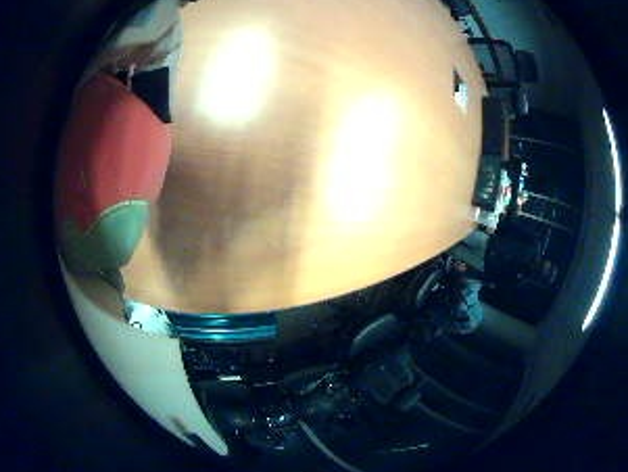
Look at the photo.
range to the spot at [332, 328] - 73.6 inches
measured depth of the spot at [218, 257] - 7.9 inches
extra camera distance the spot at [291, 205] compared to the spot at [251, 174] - 1.5 inches
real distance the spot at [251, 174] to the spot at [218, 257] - 4.8 inches
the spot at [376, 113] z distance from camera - 7.5 inches
